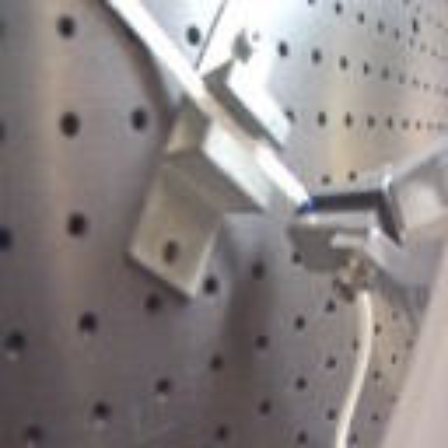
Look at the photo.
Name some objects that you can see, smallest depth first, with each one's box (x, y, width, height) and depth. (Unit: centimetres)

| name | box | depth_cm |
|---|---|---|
| metal clamp block | [206, 46, 84, 104] | 11.4 |
| metal angle bracket | [130, 4, 160, 294] | 12.1 |
| metal clamp block | [130, 102, 143, 196] | 12.1 |

